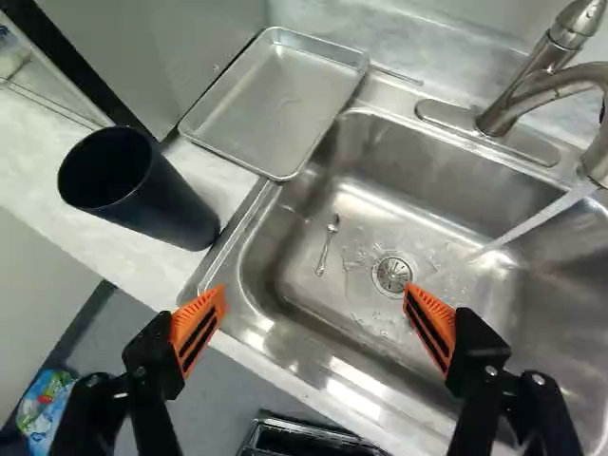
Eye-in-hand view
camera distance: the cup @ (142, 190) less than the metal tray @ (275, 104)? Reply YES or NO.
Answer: YES
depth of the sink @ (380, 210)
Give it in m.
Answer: Somewhere near 0.573m.
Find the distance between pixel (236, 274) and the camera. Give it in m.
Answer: The camera is 0.336m from pixel (236, 274).
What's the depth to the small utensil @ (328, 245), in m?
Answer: 0.560m from the camera.
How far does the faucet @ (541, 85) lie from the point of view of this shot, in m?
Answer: Its depth is about 0.272m.
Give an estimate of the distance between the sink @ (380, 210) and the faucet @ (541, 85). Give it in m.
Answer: About 0.344m apart.
